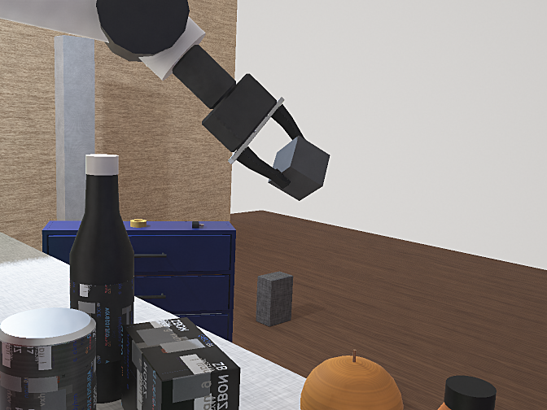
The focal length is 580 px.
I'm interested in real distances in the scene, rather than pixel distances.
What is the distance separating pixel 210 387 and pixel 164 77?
0.396m

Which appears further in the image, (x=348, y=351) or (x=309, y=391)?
(x=348, y=351)

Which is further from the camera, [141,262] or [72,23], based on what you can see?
[141,262]

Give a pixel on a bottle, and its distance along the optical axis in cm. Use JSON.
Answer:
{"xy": [103, 272], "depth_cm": 51.8}

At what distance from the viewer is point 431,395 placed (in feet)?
8.050

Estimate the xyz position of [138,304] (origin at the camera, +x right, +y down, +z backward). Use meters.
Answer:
(-0.192, 0.142, -0.816)

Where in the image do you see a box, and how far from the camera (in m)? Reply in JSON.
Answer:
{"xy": [175, 368], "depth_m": 0.440}

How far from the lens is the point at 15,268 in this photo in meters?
0.962

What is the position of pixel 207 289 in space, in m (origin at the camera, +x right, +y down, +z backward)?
(-0.230, 0.295, -2.015)

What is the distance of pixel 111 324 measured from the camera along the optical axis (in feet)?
1.735

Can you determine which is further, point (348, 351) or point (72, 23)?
point (348, 351)

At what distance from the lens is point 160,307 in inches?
78.23

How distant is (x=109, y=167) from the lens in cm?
52.1

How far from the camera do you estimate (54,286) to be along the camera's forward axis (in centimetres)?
87.7

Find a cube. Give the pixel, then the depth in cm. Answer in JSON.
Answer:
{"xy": [301, 167], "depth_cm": 69.9}

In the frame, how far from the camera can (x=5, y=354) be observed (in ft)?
1.337

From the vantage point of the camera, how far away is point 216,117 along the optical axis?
0.670 m

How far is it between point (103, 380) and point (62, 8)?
15.46 inches

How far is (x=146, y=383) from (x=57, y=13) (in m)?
0.411

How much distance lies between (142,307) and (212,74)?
0.342m
